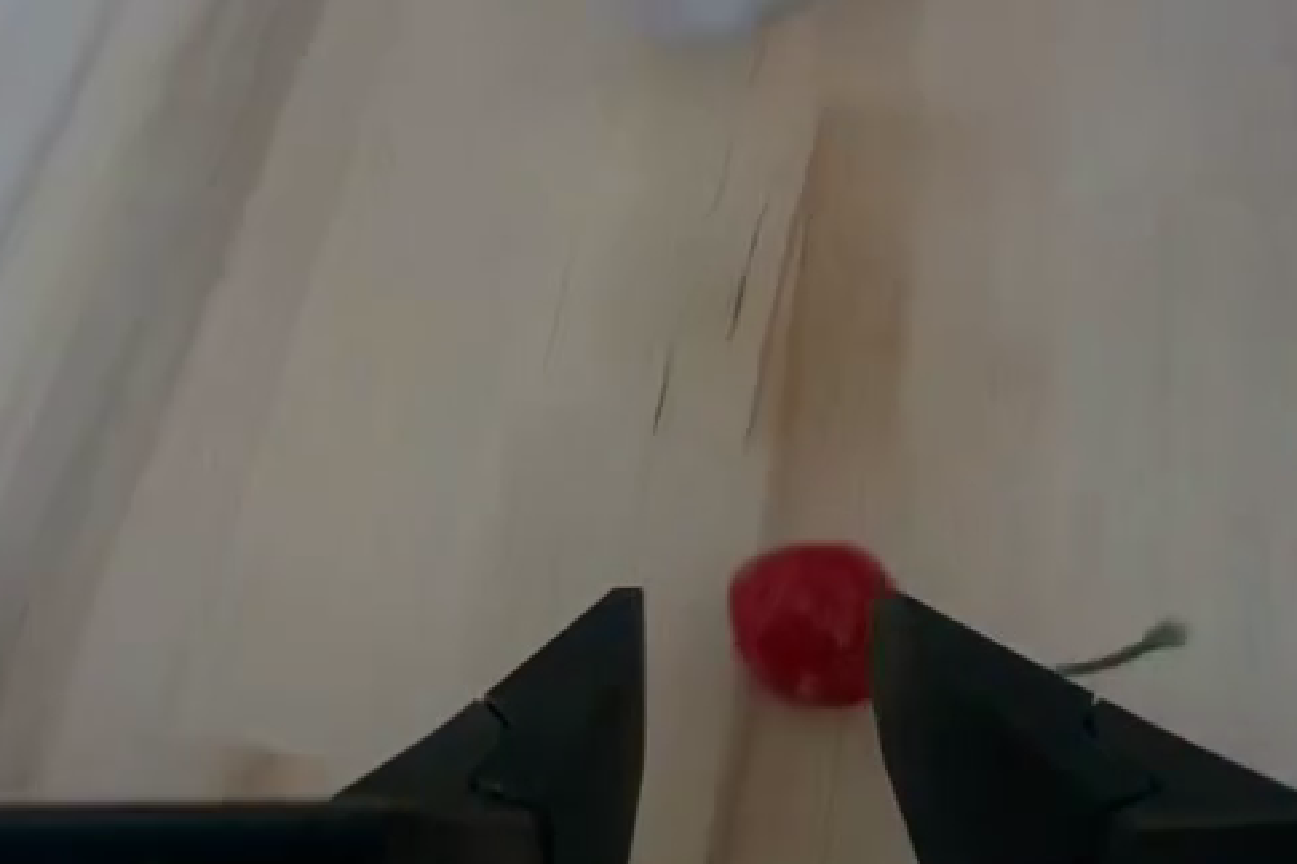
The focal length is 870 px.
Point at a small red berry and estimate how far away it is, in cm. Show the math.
Pixel: (811, 624)
Endpoints: (810, 544), (810, 707)
Size in pixels = 707 - 544 = 163 px
True size ≈ 2.6 cm
Depth = focal length · true size / size in pixels = 870 · 2.6 / 163 = 13.9 cm
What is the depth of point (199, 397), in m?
0.16
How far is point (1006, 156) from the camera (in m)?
0.17
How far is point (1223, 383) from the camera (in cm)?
14.9
